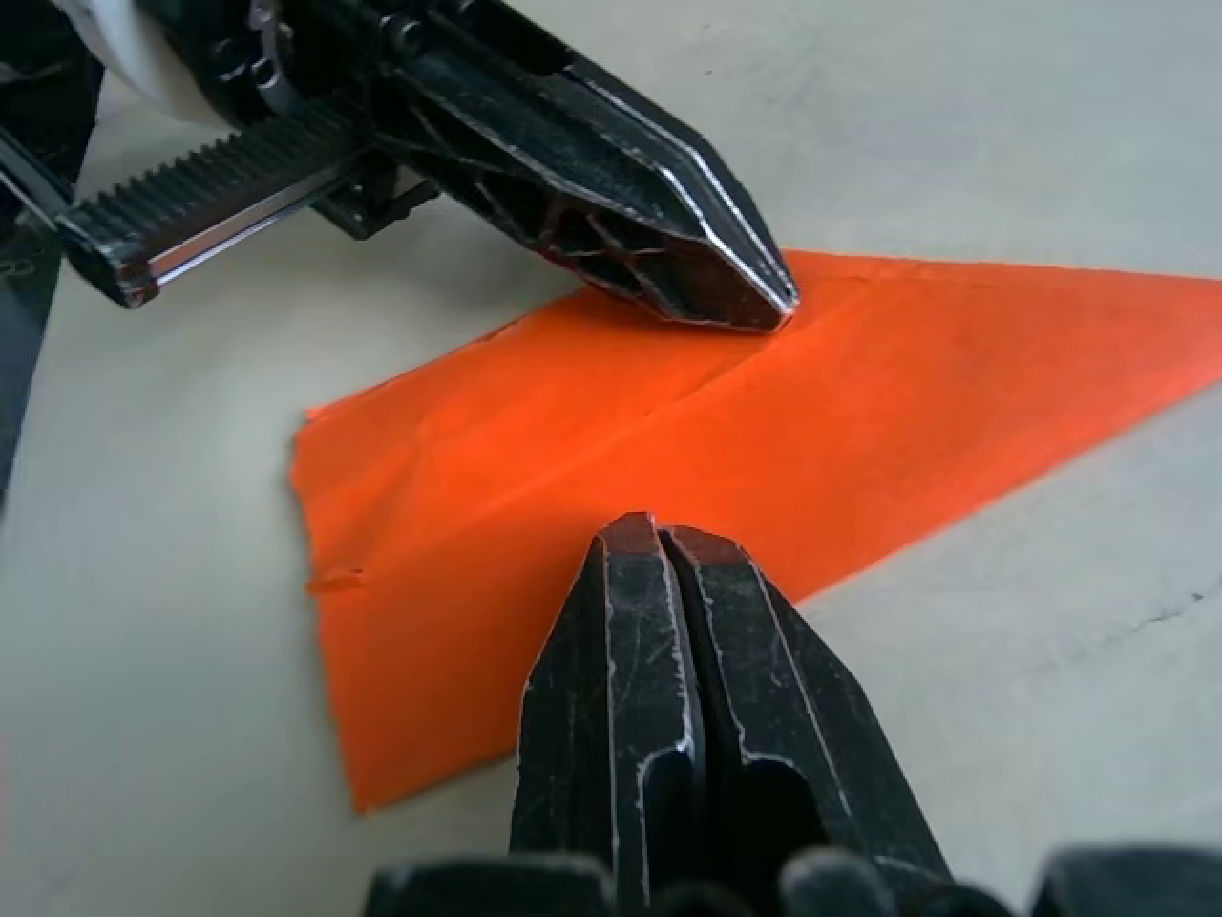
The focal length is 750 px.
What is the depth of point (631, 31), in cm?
19.0
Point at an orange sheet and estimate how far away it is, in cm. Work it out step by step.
Position in the image: (927, 386)
Endpoints: (321, 622), (1092, 271)
Size in the image = √((1092 - 321)² + (622 - 271)²) = 847 px
True size ≈ 13.2 cm
Distance from the camera = focal length · true size / size in the image = 750 · 13.2 / 847 = 11.7 cm
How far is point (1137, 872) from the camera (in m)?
0.041
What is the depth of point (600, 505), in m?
0.117
